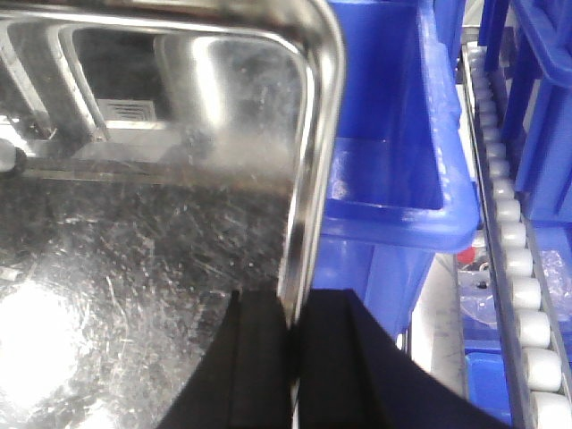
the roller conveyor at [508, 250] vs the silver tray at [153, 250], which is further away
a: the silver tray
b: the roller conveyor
b
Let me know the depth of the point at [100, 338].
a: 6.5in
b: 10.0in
a
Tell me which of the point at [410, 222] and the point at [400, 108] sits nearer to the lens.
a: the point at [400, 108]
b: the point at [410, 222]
b
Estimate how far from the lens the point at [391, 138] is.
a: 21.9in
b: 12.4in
a
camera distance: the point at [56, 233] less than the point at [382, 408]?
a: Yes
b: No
b
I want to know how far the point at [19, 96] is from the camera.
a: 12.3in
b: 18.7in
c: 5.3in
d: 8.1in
d
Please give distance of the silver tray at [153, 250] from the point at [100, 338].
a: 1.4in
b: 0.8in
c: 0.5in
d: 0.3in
a
